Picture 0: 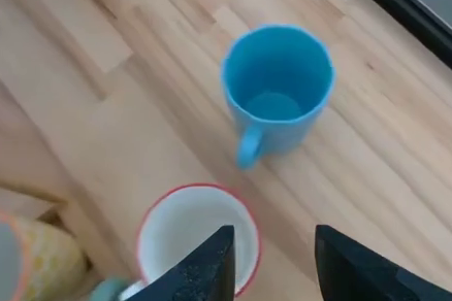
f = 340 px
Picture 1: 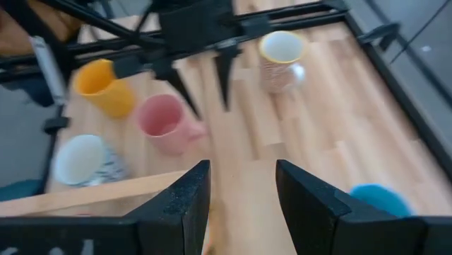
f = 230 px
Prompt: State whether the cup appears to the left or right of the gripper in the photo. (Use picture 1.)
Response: left

